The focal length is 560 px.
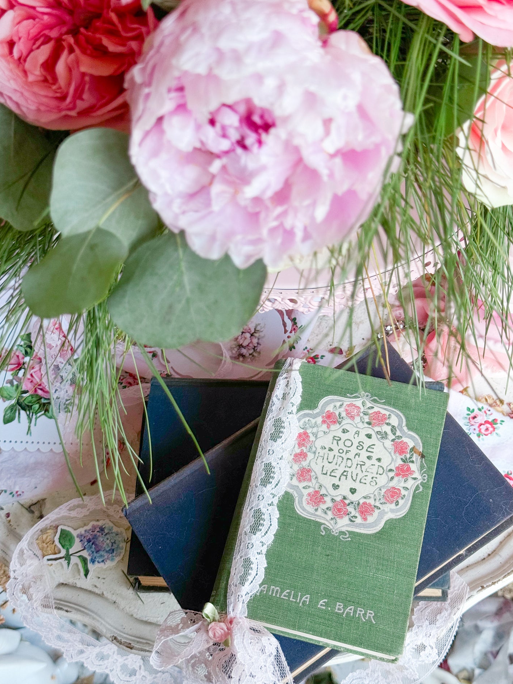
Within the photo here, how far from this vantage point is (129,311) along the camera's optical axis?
0.66 ft

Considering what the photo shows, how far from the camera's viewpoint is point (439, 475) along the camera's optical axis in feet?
1.50

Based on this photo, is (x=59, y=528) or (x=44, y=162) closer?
(x=44, y=162)

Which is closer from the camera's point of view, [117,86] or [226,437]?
[117,86]

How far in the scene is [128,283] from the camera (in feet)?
0.66

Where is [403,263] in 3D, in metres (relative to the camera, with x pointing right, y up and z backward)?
(0.07, 0.04, -0.26)

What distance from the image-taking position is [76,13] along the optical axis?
0.67ft

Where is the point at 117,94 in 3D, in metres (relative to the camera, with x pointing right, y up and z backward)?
(-0.05, 0.09, -0.21)

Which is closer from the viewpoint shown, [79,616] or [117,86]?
[117,86]

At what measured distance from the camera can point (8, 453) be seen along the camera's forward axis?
54 cm

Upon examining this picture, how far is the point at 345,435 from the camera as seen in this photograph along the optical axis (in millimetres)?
440

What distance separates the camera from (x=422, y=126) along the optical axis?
236 millimetres

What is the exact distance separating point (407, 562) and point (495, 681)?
0.24 meters

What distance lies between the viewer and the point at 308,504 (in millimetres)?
428

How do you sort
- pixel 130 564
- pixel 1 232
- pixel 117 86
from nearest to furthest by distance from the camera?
pixel 117 86, pixel 1 232, pixel 130 564

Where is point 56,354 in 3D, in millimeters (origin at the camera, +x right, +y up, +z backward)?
(-182, -11, -509)

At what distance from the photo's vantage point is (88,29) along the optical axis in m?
0.21

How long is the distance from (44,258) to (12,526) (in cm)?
42

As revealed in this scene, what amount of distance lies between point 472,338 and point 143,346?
0.36 metres

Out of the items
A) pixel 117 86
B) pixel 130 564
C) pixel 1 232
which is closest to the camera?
pixel 117 86

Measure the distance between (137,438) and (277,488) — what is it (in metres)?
0.18

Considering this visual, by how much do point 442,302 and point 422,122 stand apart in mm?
314

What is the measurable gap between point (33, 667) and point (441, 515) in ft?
1.30
